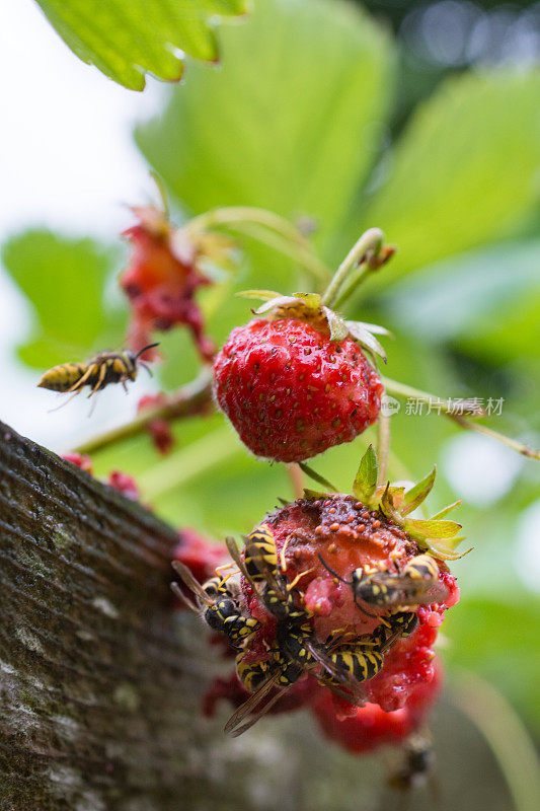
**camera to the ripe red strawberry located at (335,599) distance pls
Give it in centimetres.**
14.5 centimetres.

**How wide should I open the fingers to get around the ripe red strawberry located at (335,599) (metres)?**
0.025 metres.

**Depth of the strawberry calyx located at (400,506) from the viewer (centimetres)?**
15.5 centimetres.

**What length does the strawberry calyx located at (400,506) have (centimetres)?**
2.4 centimetres.

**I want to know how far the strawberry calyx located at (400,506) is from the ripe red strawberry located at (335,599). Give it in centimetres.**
1.7 centimetres.

